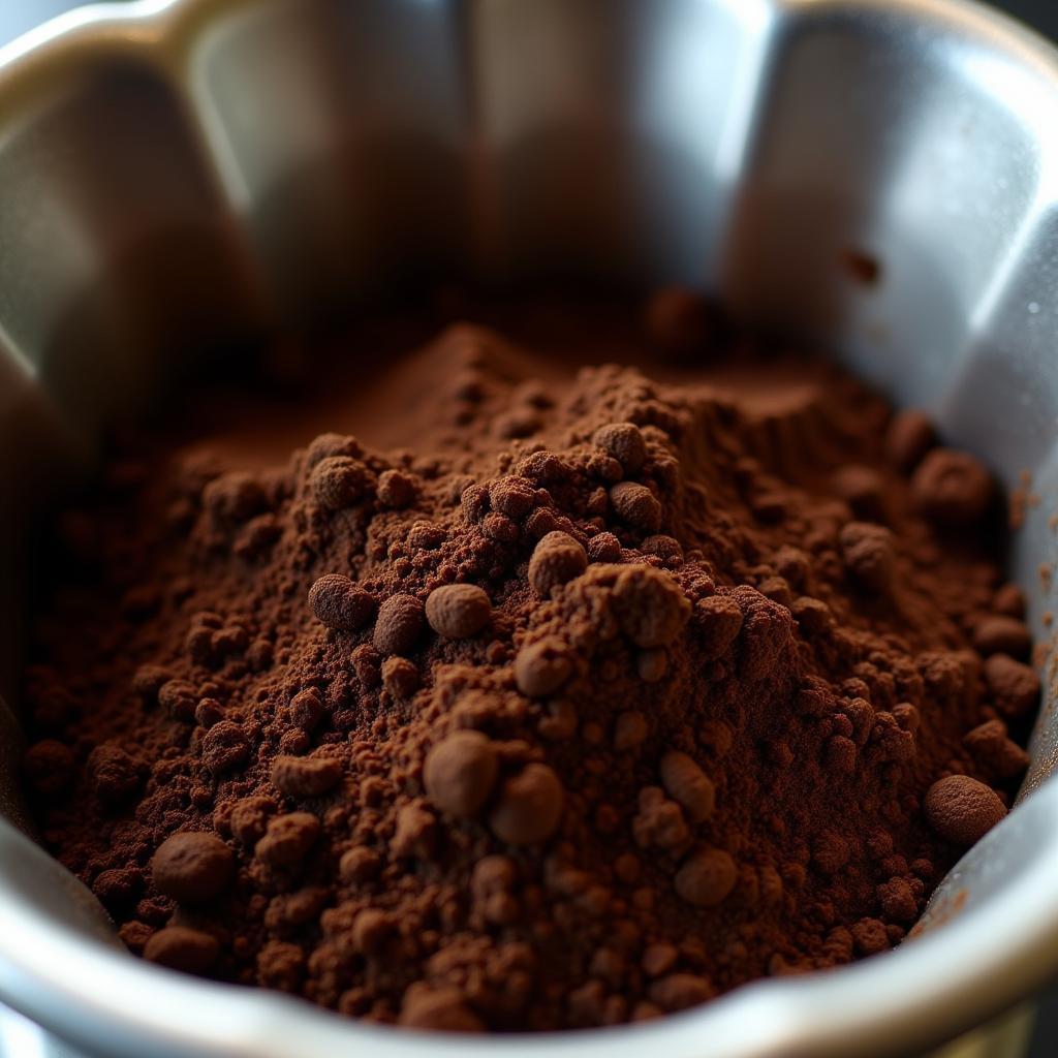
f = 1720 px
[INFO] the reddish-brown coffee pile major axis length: 8.0 centimetres.
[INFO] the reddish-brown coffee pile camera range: 12.7 centimetres.
